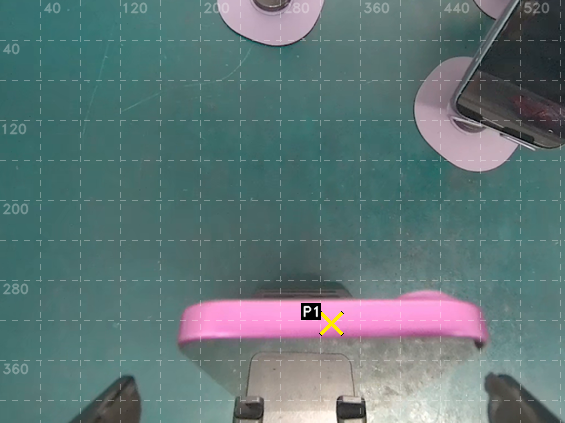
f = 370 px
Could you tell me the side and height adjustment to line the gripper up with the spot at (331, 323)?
Right 0.4 centimeters, up 3.1 centimeters

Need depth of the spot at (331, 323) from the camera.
7.6 centimeters

